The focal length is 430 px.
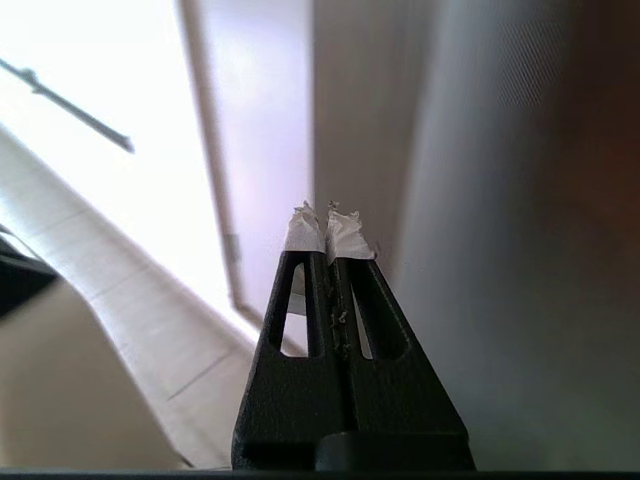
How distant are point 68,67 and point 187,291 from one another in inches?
38.61

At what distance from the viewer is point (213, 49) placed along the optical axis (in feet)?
2.873

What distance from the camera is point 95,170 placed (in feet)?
5.832

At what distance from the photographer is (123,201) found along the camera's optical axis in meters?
1.723

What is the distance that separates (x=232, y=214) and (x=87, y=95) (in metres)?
0.925

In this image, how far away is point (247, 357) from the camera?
1493mm

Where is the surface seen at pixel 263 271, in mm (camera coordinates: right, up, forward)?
(-162, -89, 1219)

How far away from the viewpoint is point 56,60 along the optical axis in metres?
1.646

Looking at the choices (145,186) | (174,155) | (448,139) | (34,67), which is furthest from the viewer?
(34,67)

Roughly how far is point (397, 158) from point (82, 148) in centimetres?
156.9

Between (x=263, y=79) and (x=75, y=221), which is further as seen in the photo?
(x=75, y=221)

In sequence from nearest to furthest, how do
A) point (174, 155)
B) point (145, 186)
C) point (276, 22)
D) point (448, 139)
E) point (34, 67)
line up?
point (448, 139)
point (276, 22)
point (174, 155)
point (145, 186)
point (34, 67)

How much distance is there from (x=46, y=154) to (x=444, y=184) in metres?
2.409

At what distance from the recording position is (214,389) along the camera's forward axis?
1.415 m

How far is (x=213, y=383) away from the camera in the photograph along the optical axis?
143.2 centimetres

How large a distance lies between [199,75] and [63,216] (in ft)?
5.204

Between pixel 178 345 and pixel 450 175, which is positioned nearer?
pixel 450 175

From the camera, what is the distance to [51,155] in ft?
7.292

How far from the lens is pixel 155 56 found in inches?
38.60

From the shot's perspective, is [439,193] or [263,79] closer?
[439,193]

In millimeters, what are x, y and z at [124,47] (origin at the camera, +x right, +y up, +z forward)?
(-496, 489, 1063)

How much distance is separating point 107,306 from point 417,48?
154.4cm

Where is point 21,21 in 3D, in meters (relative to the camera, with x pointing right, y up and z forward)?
(-1.235, 0.906, 1.697)
